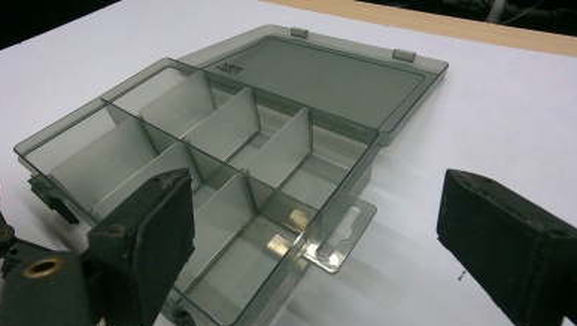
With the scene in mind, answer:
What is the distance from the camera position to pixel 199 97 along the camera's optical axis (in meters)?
0.257

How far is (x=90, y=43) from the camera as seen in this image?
1.332 ft

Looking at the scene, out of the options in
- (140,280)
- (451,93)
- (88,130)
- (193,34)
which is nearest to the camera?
(140,280)

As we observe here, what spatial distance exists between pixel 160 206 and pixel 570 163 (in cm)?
24.8

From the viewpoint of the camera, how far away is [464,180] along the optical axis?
0.278 ft

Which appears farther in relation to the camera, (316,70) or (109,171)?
(316,70)

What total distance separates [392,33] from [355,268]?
0.272 metres

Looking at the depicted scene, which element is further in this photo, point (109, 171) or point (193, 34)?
point (193, 34)

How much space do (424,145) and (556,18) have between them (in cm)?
189.5

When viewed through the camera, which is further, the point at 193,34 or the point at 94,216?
the point at 193,34

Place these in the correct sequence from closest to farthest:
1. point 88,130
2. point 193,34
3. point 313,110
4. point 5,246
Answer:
point 5,246 < point 313,110 < point 88,130 < point 193,34

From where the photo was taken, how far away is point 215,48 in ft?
1.072

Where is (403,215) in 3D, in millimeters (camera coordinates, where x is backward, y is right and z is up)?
(-193, 68, -31)

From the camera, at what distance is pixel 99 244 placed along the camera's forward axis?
0.197 ft

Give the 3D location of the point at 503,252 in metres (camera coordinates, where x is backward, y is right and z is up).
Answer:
(-0.071, 0.047, -0.020)

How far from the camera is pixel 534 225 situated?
2.51 inches

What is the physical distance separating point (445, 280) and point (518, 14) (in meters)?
1.858

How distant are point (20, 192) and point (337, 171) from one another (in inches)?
9.22

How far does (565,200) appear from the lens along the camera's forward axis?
18.8 centimetres

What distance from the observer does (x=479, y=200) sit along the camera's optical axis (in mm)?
77

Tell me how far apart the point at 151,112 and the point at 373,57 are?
20.9cm

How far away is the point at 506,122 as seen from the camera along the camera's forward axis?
0.236 m

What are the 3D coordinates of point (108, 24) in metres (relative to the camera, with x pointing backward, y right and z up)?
(-0.445, -0.249, 0.191)
